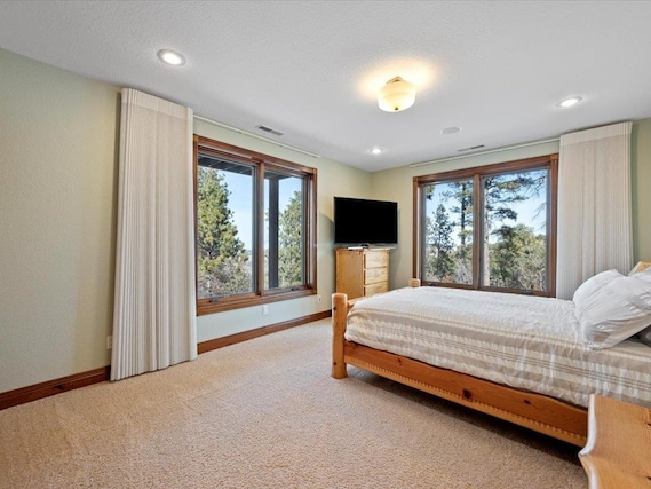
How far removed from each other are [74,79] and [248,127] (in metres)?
1.59

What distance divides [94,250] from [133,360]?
1020 millimetres

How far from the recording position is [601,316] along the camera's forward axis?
1653mm

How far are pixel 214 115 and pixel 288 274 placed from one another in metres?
2.30

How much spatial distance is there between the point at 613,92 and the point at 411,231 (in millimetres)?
2857

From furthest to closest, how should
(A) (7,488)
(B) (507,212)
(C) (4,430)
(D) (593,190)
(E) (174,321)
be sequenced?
(B) (507,212)
(D) (593,190)
(E) (174,321)
(C) (4,430)
(A) (7,488)

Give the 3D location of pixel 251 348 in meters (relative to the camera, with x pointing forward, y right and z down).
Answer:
(3.37, -0.85, 1.19)

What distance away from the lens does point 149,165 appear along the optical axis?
2703 millimetres

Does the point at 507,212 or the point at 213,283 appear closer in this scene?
the point at 213,283

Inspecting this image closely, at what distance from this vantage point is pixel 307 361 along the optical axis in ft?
9.88

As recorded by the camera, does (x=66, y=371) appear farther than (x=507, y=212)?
No

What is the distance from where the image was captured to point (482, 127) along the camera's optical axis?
11.4ft

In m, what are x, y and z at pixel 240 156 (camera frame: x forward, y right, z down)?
(3.63, -1.05, -1.09)

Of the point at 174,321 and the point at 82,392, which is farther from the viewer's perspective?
the point at 174,321

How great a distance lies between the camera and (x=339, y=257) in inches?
191

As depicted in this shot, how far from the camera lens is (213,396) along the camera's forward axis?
2305 mm

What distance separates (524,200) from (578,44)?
250 centimetres

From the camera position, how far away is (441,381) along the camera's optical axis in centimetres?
208

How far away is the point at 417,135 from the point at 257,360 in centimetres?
323

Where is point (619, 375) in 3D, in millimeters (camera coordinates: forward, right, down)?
(1494, 1454, 646)

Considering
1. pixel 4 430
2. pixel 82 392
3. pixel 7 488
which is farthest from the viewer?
pixel 82 392

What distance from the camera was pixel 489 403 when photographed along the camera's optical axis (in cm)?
188

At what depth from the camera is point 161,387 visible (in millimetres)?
2436
